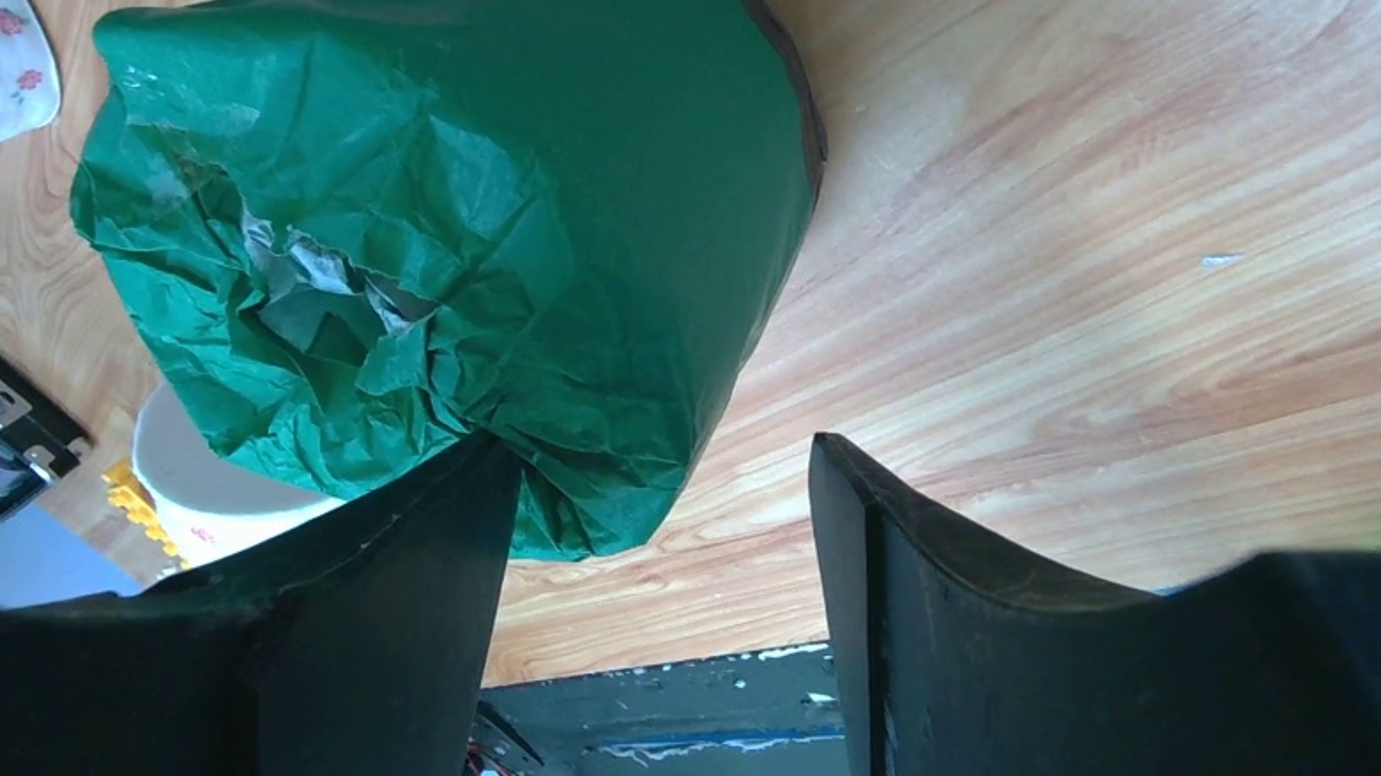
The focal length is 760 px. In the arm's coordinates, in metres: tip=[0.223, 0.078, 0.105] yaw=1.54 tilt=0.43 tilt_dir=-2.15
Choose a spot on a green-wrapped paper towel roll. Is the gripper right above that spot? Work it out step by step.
Green-wrapped paper towel roll: at (448, 179)
Spot straight below the gripper: (662, 438)
Offset right in the picture ≈ -0.020 m
Offset up in the picture ≈ 0.060 m
Picture right, in the arm's axes = (cos(yaw), sin(yaw)) = (cos(1.54), sin(1.54)) = (0.031, 1.000)
Picture up, in the arm's axes = (-sin(yaw), cos(yaw)) = (-1.000, 0.031)
Move = offset right × picture right + offset up × picture up = -0.020 × (0.031, 1.000) + 0.060 × (-1.000, 0.031) = (-0.061, -0.018) m
New position = tip + move = (0.223, 0.078) + (-0.061, -0.018) = (0.162, 0.060) m
Distance to move = √((-0.061)² + (-0.018)²) = 0.064 m
Lined up (within 0.02 m)? 0.064 ≥ 0.02, so no
